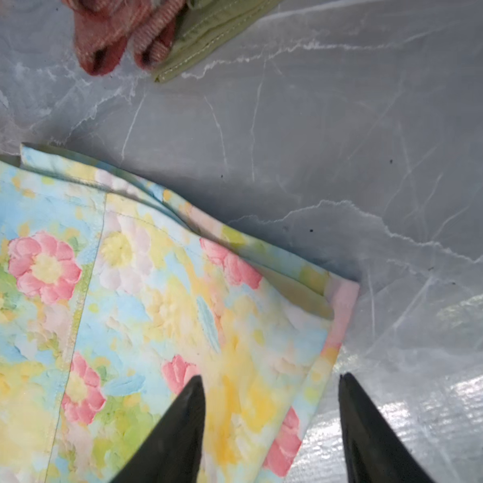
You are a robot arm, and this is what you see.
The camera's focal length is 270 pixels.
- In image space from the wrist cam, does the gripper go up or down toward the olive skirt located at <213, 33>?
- up
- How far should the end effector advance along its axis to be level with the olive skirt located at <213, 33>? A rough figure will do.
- 12 cm
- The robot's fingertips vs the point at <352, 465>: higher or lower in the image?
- higher
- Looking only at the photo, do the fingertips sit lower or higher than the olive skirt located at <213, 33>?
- lower
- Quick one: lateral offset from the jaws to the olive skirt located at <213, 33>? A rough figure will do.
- left 3 cm
